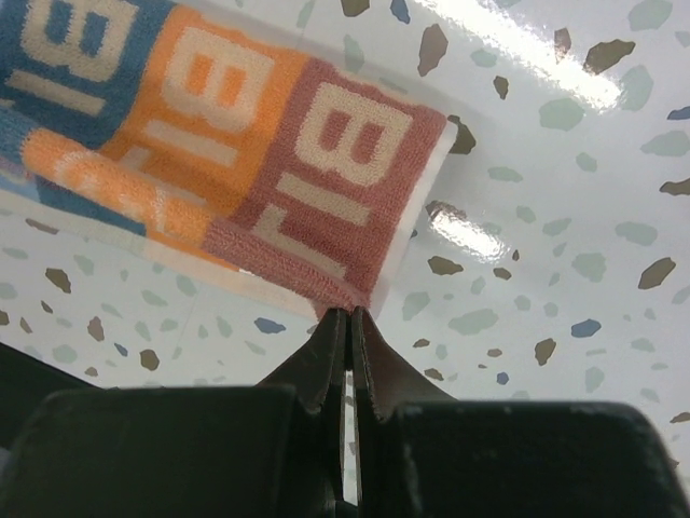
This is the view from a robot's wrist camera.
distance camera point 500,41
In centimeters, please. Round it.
18cm, roughly.

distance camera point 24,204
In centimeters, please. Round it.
24cm, roughly.

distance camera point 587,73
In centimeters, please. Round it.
18cm, roughly.

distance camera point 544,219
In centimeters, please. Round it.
21cm, roughly.

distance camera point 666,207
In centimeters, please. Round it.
20cm, roughly.

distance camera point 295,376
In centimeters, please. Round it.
8cm, roughly.

